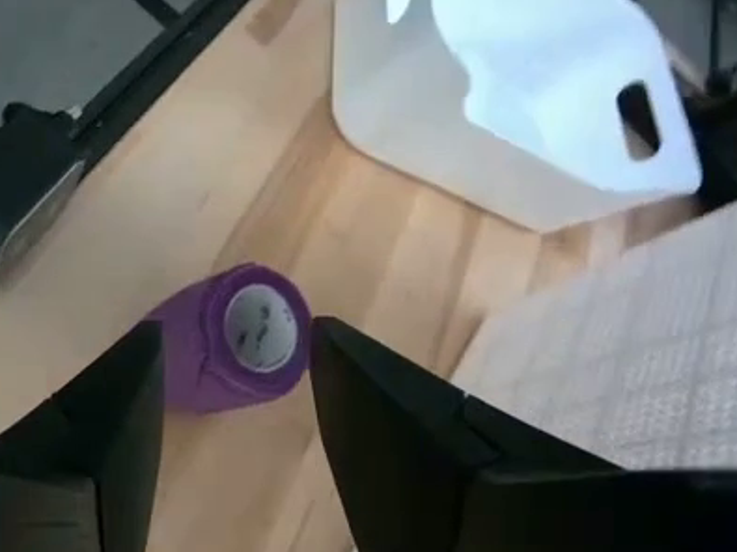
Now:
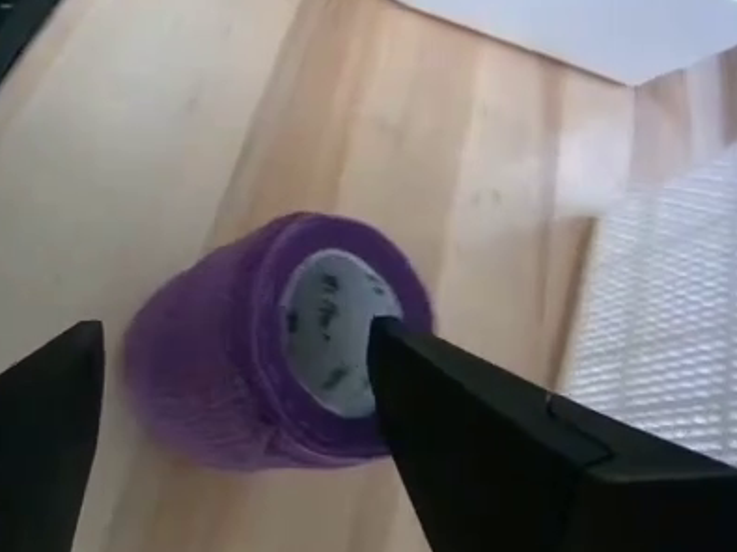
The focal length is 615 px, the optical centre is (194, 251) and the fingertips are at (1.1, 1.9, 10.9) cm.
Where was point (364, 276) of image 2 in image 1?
[282, 309]
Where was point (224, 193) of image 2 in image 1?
[218, 255]
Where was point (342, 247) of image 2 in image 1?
[270, 285]
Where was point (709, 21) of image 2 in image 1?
[579, 195]
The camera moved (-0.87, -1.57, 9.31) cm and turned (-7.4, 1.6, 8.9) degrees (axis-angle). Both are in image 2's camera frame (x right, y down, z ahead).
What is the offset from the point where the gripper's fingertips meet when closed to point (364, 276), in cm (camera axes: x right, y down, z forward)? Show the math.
Same point in image 1: (282, 309)
Lens distortion: small
Corrected for the turn = (282, 309) rotated by (7.4, -1.6, -8.9) degrees = (266, 217)
Disparity in x = 266 - 364 = -98 px
Pixels from centre = 266 - 194 = 72 px
Depth = (focal length · move right - pixels from centre · move ahead) / disparity = (615 · (-0.87) - 72 · 9.31) / (-98) = (-535.05 - 670.32) / (-98) = -1205.37 / (-98) = 12.3 cm
Right of the camera = (x - centre x) · depth / focal length = (364 - 194) · 12.3 / 615 = 3.4 cm
Down from the camera = (y - centre y) · depth / focal length = (276 - 251) · 12.3 / 615 = 0.5 cm
Offset = (right, down, depth) - fingertips = (3.4, 0.5, 12.3) - (1.1, 1.9, 10.9) = (2.3, -1.4, 1.4) cm
If I closed now, would that point be between the fingertips? no
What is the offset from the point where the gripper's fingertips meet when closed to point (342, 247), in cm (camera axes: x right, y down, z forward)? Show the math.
Same point in image 1: (270, 285)
Lens distortion: small
Corrected for the turn = (270, 285) rotated by (7.4, -1.6, -8.9) degrees = (251, 195)
Disparity in x = 251 - 342 = -91 px
Pixels from centre = 251 - 194 = 57 px
Depth = (focal length · move right - pixels from centre · move ahead) / disparity = (615 · (-0.87) - 57 · 9.31) / (-91) = (-535.05 - 530.67) / (-91) = -1065.72 / (-91) = 11.7 cm
Right of the camera = (x - centre x) · depth / focal length = (342 - 194) · 11.7 / 615 = 2.8 cm
Down from the camera = (y - centre y) · depth / focal length = (247 - 251) · 11.7 / 615 = -0.1 cm
Offset = (right, down, depth) - fingertips = (2.8, -0.1, 11.7) - (1.1, 1.9, 10.9) = (1.7, -2.0, 0.8) cm
If I closed now, would that point be between the fingertips? no
